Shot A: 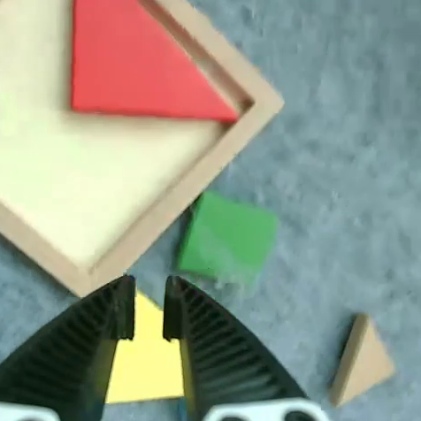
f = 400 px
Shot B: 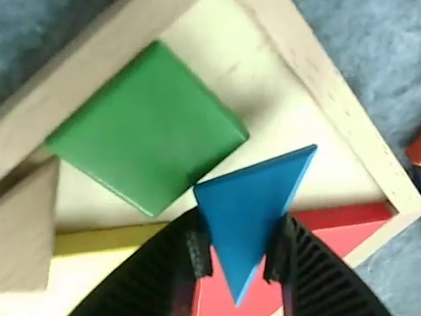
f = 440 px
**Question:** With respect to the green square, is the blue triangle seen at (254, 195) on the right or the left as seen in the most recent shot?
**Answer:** Right

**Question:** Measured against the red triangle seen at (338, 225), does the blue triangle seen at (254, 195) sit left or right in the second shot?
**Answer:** Left

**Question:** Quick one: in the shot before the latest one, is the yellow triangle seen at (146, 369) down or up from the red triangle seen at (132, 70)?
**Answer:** Down

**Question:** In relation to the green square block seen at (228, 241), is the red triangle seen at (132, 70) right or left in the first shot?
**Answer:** Left

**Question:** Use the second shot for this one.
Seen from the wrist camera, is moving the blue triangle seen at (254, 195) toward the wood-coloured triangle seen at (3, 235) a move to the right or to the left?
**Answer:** Left

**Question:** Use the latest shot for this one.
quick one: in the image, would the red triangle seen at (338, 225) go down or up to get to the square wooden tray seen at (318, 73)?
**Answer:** Up

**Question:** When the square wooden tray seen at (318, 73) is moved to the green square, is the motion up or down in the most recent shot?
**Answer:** Down

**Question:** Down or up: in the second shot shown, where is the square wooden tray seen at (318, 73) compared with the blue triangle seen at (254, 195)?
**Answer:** Up

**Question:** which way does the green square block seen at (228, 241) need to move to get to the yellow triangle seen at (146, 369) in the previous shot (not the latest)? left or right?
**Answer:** Left

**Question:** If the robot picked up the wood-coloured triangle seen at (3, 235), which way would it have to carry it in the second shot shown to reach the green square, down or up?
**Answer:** Up

